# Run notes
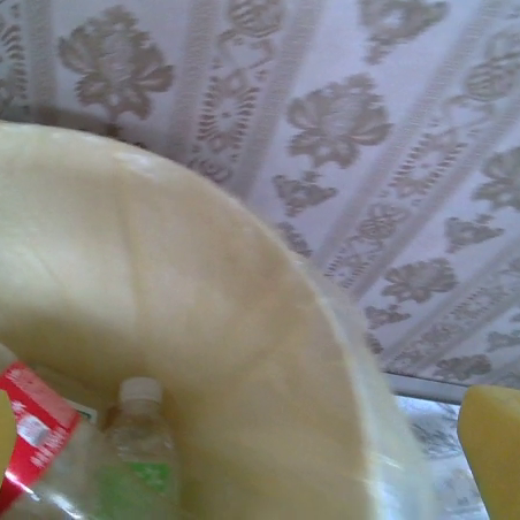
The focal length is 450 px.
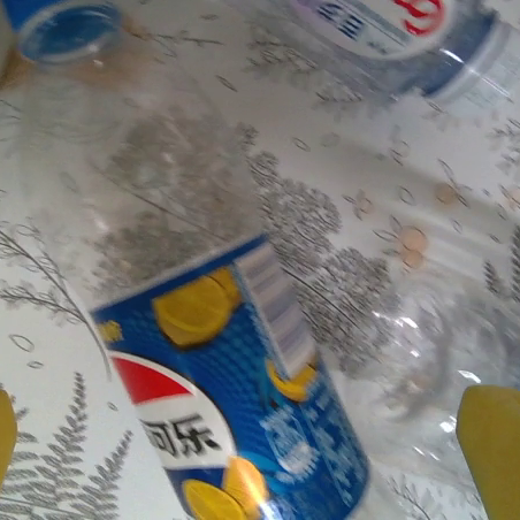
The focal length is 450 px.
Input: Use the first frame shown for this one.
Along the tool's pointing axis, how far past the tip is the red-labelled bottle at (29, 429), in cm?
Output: Close to 7.8 cm.
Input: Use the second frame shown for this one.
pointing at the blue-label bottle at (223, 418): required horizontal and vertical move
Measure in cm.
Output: The move is 0.3 cm left and 1.4 cm down.
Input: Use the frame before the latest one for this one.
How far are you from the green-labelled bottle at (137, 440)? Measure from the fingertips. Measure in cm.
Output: About 25.6 cm.
